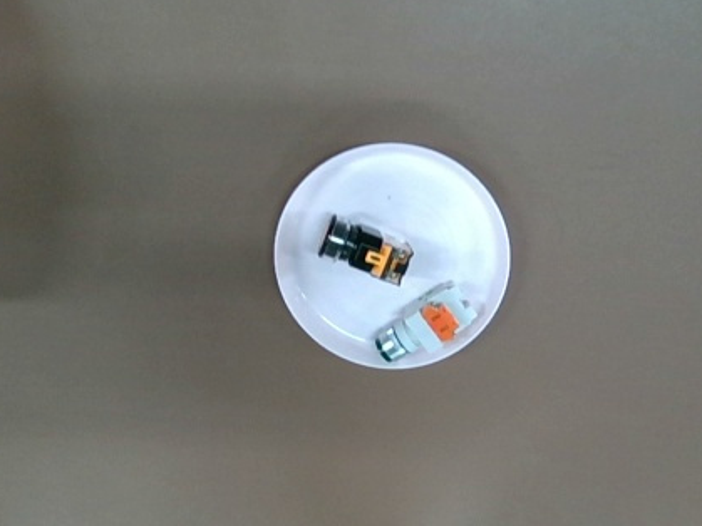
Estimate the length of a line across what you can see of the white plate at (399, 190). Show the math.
Real span ~ 18.4 cm
Opposite edges: (275, 255), (510, 255)
Span in the image = 510 - 275 = 235 px
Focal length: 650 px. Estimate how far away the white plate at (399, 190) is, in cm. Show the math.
Depth = focal length * real span / span in the image = 650 * 18.4 / 235 = 50.9 cm
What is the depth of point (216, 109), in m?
0.478
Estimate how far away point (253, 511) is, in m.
0.633
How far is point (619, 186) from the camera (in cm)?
49.7
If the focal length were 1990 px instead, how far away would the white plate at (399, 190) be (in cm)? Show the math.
Depth = focal length * real span / span in the image = 1990 * 18.4 / 235 = 155.8 cm
